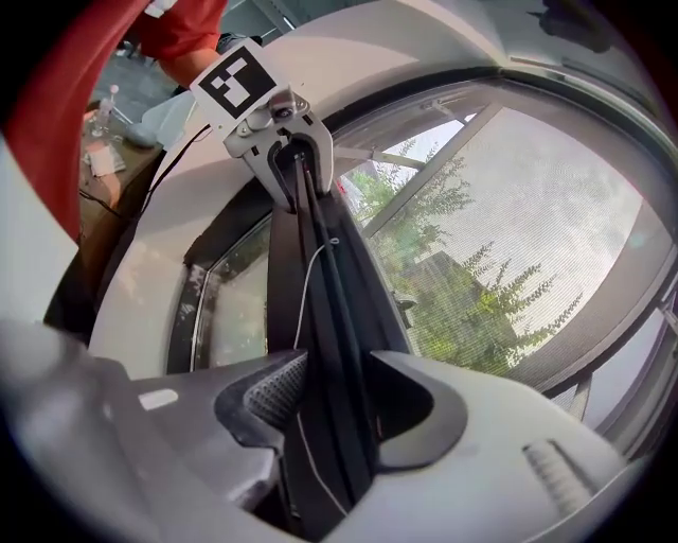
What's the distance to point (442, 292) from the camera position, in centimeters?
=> Approximately 38.7 centimeters.
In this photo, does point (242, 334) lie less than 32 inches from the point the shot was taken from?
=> Yes.
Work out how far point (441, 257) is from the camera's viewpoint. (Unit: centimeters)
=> Approximately 40.5 centimeters.
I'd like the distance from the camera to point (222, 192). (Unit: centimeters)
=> Approximately 38.0 centimeters.
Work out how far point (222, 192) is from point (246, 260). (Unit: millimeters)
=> Approximately 292 millimeters.
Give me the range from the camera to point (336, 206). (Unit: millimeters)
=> Approximately 152 millimeters.
